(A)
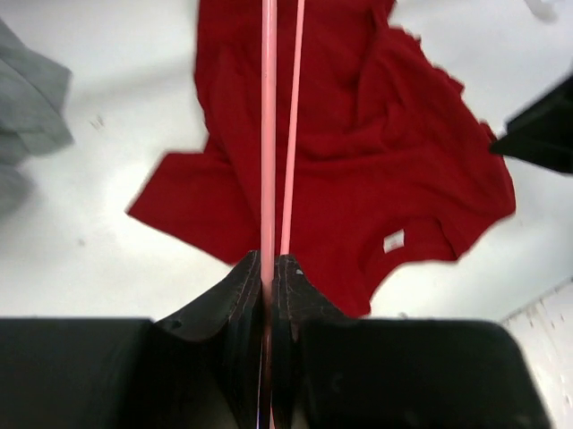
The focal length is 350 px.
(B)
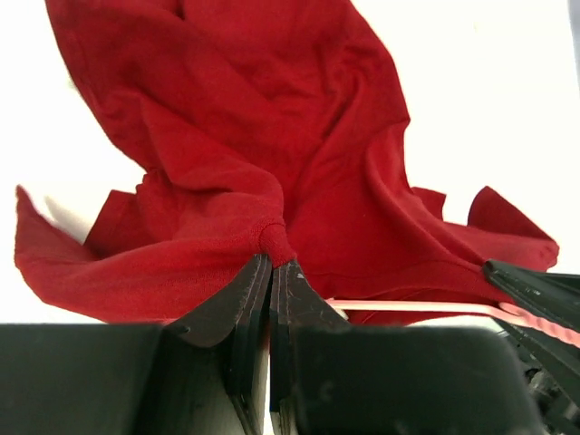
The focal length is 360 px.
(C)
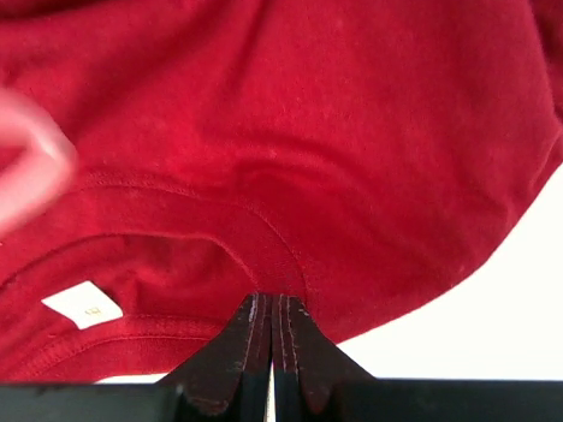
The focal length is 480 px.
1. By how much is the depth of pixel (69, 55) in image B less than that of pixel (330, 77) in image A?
3.9 inches.
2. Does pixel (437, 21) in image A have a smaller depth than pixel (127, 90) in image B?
No.
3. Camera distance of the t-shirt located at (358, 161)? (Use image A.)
16.2 inches.
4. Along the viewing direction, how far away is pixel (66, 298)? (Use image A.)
14.2 inches.
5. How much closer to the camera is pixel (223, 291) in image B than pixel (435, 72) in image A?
12.5 inches.
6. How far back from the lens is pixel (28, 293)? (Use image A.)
14.0 inches.
